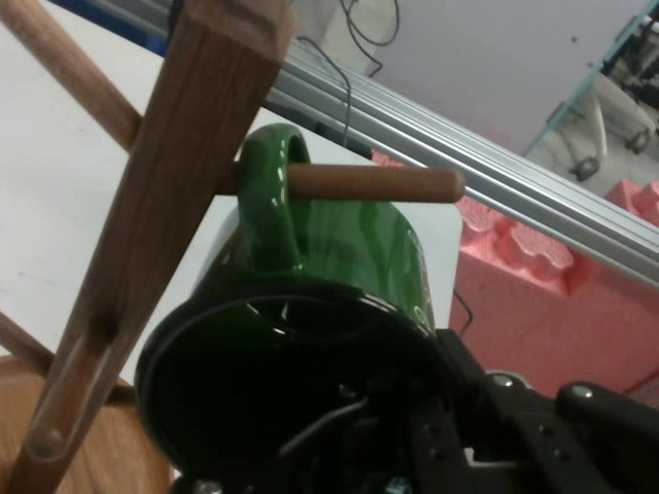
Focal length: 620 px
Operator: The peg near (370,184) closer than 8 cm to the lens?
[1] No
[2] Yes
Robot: [1]
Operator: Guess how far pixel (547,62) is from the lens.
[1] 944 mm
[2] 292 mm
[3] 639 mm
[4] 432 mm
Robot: [1]
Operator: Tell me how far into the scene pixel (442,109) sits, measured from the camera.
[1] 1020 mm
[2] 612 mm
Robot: [1]
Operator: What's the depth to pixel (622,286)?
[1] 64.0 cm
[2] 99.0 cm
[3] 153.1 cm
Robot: [2]
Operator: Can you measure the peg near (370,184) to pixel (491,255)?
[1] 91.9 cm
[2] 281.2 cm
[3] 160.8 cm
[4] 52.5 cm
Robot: [1]
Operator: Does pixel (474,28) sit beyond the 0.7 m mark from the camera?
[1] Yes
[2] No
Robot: [1]
